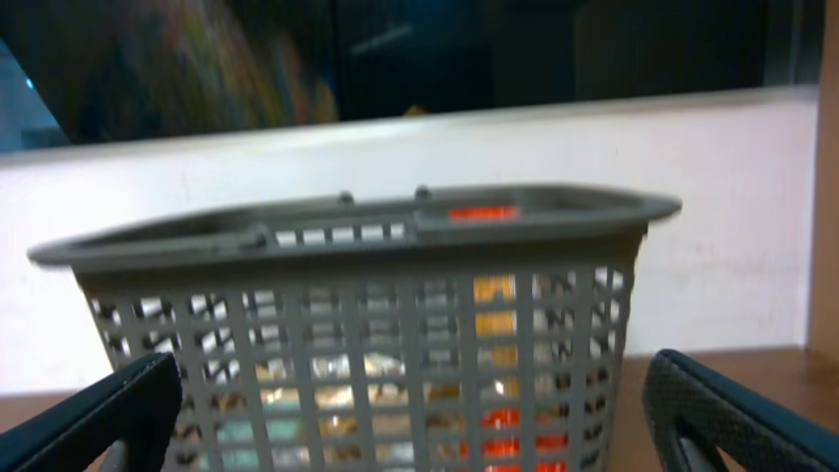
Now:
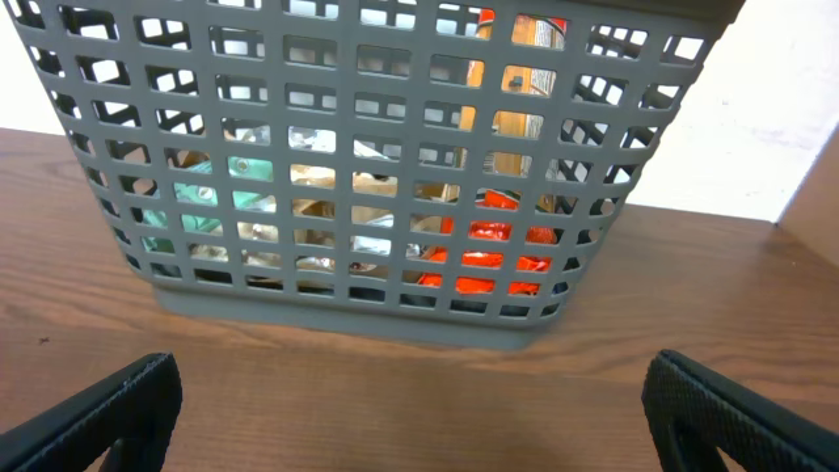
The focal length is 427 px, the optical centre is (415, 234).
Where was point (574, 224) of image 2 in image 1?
[575, 427]
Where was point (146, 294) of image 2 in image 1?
out of view
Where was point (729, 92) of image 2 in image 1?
[698, 239]
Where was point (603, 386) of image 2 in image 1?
out of view
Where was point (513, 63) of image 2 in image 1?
[480, 315]
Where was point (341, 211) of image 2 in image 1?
[366, 453]
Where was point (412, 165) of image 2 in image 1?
[419, 404]
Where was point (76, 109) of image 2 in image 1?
hidden
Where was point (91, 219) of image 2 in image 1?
hidden
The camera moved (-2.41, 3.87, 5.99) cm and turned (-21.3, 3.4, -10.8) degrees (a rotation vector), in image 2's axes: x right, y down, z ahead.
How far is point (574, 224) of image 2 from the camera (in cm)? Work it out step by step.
In image 1: (575, 427)
Lens distortion: small
Corrected for the turn = (575, 427) rotated by (21.3, -3.4, 10.8) degrees = (512, 276)
Parallax in x = 512 - 574 = -62 px
Pixels from centre = 512 - 415 = 97 px
Depth = (focal length × move right - pixels from centre × move ahead) / parallax = (427 × (-2.41) - 97 × 5.99) / (-62) = (-1029.07 - 581.03) / (-62) = -1610.1 / (-62) = 26.0 cm
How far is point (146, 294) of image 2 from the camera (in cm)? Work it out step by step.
In image 1: out of view, so can't triangulate
Depth by eye ≈ 34.5 cm
